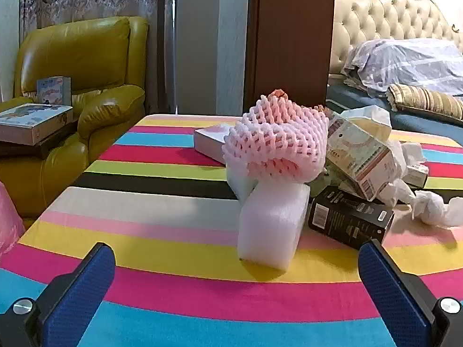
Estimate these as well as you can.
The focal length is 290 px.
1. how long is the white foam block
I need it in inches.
3.1
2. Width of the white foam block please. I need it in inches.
2.2
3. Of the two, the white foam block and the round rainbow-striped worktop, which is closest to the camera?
round rainbow-striped worktop
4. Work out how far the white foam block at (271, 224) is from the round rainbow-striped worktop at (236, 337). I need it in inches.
3.8
